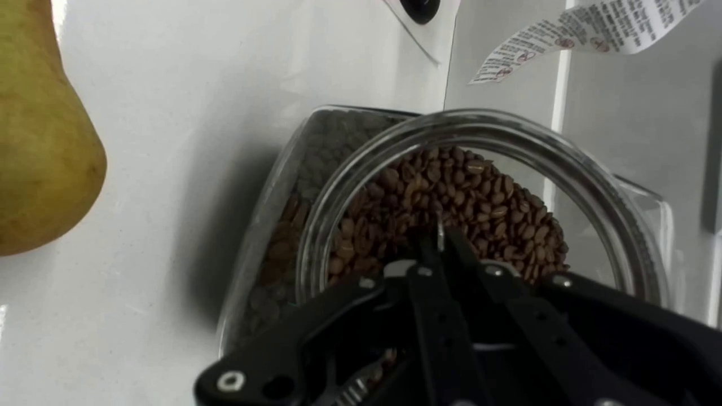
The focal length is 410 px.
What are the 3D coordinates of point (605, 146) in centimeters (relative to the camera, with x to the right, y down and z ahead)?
(17.6, -4.4, 30.3)

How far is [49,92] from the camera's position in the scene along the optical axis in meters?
0.137

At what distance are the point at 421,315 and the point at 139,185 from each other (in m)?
0.168

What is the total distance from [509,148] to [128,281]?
0.612 ft

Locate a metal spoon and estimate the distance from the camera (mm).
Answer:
(440, 234), 169 mm

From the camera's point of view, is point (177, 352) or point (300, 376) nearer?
point (300, 376)

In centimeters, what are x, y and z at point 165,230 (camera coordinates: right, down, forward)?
(-10.3, 1.3, 21.5)

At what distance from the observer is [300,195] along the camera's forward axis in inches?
7.05

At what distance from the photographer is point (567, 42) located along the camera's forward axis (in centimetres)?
24.3

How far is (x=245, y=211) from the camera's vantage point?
24.8 cm

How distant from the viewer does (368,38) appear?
1.029 feet

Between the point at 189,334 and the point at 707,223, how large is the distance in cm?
31.5

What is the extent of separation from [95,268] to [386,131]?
151mm

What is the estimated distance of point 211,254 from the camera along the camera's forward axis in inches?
9.23

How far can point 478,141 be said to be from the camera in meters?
0.155

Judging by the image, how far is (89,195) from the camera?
0.145 meters

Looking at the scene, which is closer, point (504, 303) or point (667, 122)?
point (504, 303)

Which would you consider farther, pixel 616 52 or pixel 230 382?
pixel 616 52
